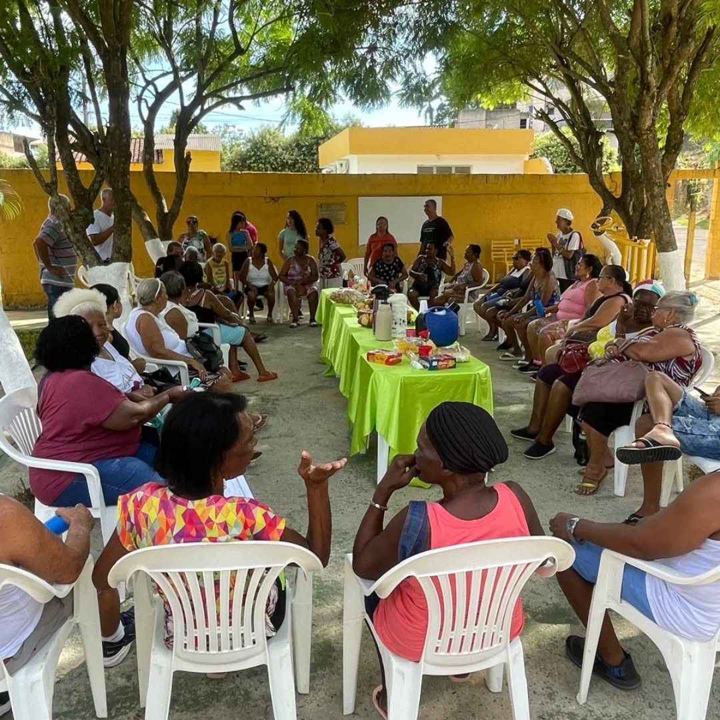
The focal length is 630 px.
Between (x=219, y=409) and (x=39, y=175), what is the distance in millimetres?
4526

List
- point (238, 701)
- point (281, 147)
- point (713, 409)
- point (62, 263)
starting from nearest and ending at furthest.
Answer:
point (238, 701) < point (713, 409) < point (62, 263) < point (281, 147)

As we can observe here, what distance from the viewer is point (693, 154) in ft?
100

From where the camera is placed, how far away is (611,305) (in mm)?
4512

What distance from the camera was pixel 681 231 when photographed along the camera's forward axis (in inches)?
891

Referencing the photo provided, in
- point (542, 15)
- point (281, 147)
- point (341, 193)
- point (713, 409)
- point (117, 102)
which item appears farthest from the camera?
point (281, 147)

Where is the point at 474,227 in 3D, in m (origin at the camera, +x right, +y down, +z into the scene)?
(2.14, -2.48, 11.90)

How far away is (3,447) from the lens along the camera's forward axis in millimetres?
2711

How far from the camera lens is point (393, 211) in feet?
38.3

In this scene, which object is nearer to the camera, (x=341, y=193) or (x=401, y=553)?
(x=401, y=553)

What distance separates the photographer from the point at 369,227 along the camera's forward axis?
11633 millimetres

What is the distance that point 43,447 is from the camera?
8.80ft

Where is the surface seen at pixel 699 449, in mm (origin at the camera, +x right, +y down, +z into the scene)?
(1604, 424, 3002)

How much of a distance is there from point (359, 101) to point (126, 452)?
272 inches

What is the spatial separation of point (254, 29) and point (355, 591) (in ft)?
29.6

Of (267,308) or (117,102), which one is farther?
(267,308)

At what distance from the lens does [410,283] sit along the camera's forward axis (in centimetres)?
1098

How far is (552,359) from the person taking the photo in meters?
4.72

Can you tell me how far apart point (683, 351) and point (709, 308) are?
22.3 ft

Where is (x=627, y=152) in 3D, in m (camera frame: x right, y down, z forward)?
(3.33, -2.59, 7.90)

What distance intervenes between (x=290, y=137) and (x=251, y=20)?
21.1 metres

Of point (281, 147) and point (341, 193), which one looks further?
point (281, 147)

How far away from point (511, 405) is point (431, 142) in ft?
53.0
